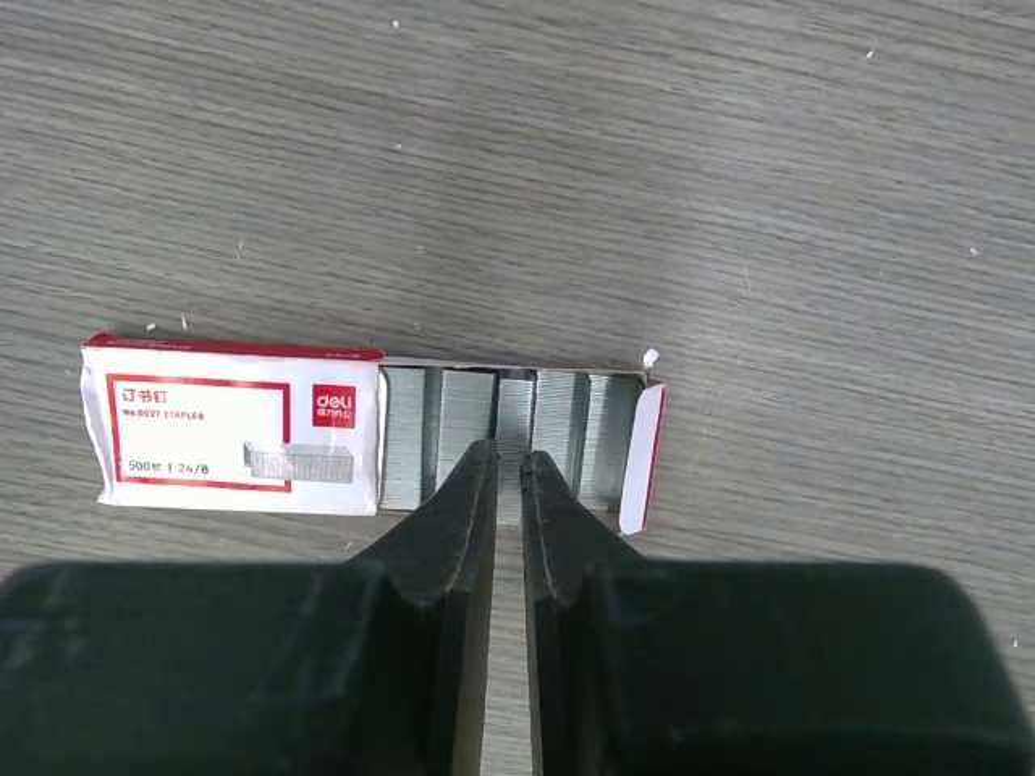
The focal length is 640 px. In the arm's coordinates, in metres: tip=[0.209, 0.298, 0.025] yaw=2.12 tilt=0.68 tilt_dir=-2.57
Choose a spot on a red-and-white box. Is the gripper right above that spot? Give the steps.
Red-and-white box: pixel (235, 422)
Where the gripper would land: (509, 451)
Error right in the picture ≈ -0.063 m
Error up in the picture ≈ 0.009 m
Picture right, in the arm's axes = (cos(yaw), sin(yaw)) = (cos(2.12), sin(2.12)) = (-0.522, 0.853)
Picture up, in the arm's axes = (-sin(yaw), cos(yaw)) = (-0.853, -0.522)
Move = error right · picture right + error up · picture up = -0.063 · (-0.522, 0.853) + 0.009 · (-0.853, -0.522) = (0.025, -0.058) m
Target = tip + move = (0.209, 0.298) + (0.025, -0.058) = (0.234, 0.240) m
Length of the move = √(0.025² + (-0.058)²) = 0.063 m
Lined up (within 0.02 m)? 0.063 ≥ 0.02, so no
